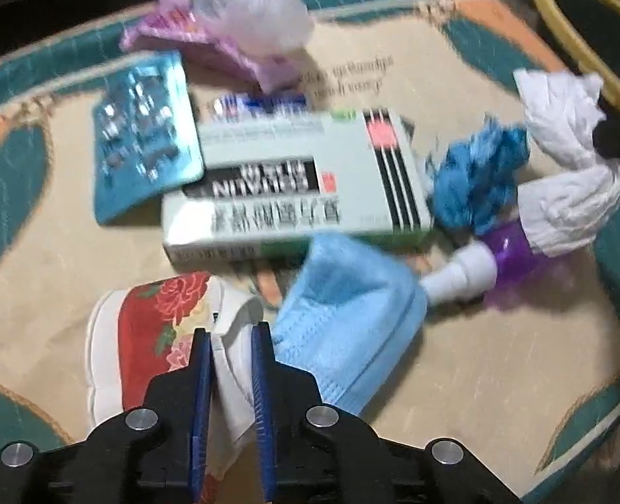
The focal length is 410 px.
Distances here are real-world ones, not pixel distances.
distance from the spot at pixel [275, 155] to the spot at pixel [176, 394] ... 13.8 centimetres
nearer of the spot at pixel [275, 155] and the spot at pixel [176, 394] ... The spot at pixel [176, 394]
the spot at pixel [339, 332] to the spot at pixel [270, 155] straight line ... 9.5 centimetres
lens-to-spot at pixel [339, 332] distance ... 15.4 centimetres
